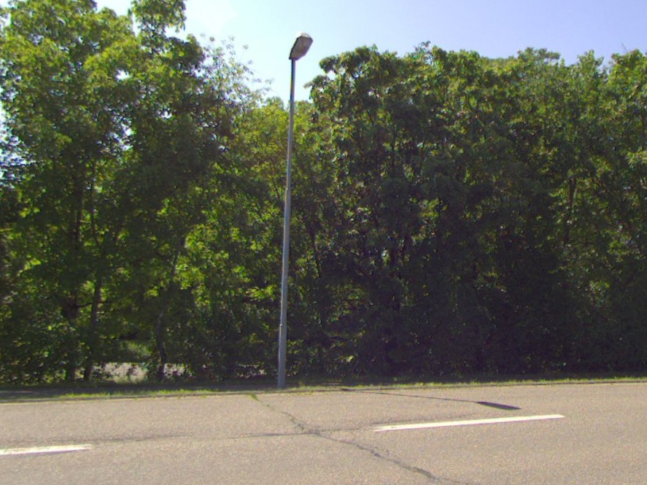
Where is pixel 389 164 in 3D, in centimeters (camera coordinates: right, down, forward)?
(177, -199, 1926)

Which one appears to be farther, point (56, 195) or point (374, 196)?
point (374, 196)

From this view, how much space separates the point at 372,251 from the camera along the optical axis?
19.3 m

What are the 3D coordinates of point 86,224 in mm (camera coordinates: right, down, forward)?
(-6125, -422, 19033)

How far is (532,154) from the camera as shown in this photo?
19349 millimetres

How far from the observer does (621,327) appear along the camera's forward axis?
68.8 feet

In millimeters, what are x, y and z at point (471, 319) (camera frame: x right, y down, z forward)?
(4144, 2053, 19782)

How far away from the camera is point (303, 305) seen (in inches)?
773

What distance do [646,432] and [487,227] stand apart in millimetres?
13416

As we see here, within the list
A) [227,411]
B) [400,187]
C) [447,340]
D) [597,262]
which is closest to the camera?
[227,411]

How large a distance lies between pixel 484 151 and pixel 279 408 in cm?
1127

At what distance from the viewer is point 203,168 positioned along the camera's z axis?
1804 cm

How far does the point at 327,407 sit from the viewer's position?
924 cm

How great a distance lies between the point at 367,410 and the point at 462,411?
1.20m

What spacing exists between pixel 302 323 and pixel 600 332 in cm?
877

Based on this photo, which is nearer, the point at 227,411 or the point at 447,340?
the point at 227,411

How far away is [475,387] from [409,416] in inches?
130

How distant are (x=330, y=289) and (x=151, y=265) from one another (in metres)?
5.81

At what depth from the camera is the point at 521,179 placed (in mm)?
18416

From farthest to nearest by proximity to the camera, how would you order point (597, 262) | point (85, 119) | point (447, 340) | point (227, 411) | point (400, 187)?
point (597, 262) → point (447, 340) → point (400, 187) → point (85, 119) → point (227, 411)

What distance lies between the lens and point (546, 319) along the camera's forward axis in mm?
20091

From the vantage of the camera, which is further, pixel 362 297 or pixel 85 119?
pixel 362 297

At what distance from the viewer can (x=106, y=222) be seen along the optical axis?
18.8 metres
